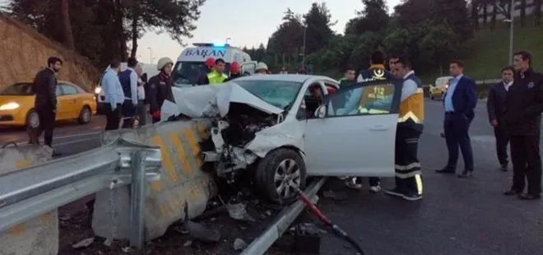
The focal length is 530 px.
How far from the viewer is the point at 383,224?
559 centimetres

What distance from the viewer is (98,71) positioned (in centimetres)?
3108

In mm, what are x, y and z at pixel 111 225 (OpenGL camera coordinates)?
(-1290, -793, -4309)

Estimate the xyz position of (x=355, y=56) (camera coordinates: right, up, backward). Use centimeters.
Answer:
(1159, 988, -7419)

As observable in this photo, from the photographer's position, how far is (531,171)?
21.7 feet

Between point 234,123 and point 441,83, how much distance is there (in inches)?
1608

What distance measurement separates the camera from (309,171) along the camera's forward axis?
21.3ft

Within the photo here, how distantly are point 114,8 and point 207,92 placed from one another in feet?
101

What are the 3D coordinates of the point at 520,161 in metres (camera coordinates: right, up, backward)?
(3.15, -0.43, -6.77)

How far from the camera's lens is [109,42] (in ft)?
116

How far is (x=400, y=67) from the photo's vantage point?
7156 millimetres

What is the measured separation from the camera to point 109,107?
30.5 ft

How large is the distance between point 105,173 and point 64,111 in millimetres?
12964

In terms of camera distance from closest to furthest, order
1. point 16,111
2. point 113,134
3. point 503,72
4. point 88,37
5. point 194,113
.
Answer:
point 113,134, point 194,113, point 503,72, point 16,111, point 88,37

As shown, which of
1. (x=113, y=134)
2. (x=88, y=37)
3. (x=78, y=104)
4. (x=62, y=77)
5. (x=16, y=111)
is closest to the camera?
(x=113, y=134)

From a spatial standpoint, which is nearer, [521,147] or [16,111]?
[521,147]

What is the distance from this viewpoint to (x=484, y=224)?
18.4ft

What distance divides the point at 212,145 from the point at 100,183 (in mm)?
2140

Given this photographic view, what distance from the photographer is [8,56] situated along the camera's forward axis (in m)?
23.1

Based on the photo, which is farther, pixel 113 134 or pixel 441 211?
pixel 441 211

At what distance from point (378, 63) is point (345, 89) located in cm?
147

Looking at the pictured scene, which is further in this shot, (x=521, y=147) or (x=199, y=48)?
(x=199, y=48)

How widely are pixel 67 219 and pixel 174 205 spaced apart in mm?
1181
